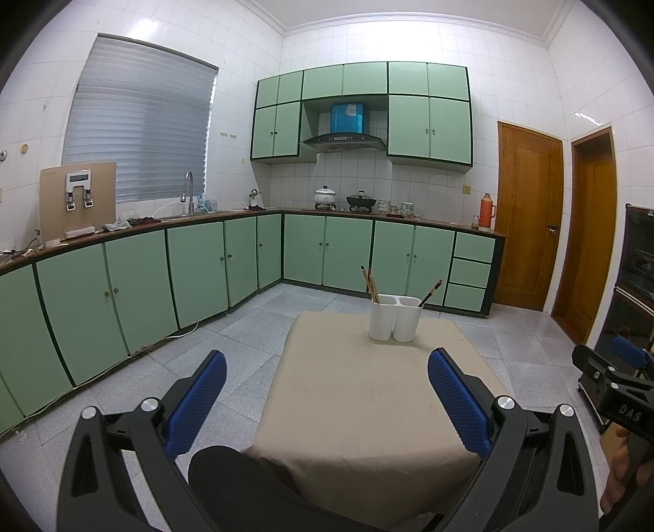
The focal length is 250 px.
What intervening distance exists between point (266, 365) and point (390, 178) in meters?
2.204

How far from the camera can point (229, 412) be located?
973mm

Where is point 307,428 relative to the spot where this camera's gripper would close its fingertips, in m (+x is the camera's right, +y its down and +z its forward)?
(-0.035, 0.249, 0.281)

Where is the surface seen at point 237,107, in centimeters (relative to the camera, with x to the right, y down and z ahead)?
(-97.9, -187.8, 216.8)

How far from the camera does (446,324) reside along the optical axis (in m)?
0.842

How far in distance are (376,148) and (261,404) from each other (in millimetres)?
2496

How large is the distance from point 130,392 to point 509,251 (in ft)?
11.064

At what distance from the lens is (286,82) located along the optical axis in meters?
2.161

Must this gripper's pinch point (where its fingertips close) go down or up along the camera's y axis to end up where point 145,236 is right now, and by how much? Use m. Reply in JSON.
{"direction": "up", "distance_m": 0.274}

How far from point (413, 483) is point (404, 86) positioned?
265.7 cm

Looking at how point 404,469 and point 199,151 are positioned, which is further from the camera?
point 199,151

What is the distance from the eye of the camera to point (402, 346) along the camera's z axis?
70.0 cm

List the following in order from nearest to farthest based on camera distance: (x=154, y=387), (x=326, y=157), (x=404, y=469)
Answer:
(x=404, y=469) → (x=154, y=387) → (x=326, y=157)

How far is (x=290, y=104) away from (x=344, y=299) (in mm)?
2163

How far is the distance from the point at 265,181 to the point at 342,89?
1505 mm

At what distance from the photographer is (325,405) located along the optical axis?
0.474 m

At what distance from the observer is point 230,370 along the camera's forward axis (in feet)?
4.145

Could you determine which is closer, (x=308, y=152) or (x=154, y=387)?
(x=154, y=387)

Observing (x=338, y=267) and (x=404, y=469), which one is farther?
(x=338, y=267)

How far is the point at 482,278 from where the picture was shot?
75.00 inches

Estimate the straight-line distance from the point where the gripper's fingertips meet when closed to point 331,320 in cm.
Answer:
72.0

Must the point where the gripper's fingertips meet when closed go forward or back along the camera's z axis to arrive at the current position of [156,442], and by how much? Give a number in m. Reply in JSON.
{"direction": "back", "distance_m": 0.078}

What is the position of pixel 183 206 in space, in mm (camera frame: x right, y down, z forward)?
(-1255, -629, 1875)

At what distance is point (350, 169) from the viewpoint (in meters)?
2.634

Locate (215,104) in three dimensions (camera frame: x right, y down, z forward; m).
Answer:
(-1.120, -1.746, 1.888)

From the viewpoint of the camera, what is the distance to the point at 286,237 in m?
2.559

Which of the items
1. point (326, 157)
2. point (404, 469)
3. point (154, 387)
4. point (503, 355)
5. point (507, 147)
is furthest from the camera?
point (326, 157)
